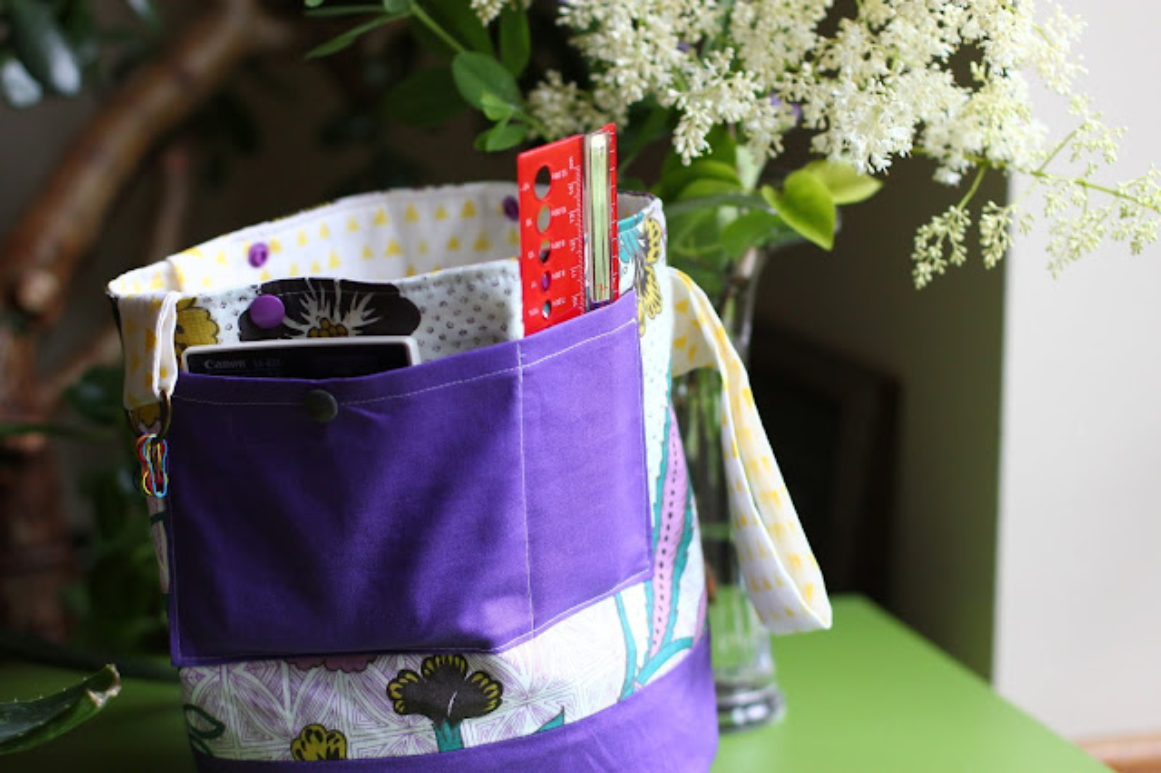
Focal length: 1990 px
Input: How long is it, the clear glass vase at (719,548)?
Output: 23.4 cm
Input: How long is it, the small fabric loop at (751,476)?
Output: 17.1 cm
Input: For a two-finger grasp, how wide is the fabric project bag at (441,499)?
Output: 25.6 cm
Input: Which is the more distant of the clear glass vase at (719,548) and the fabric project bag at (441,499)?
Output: the clear glass vase
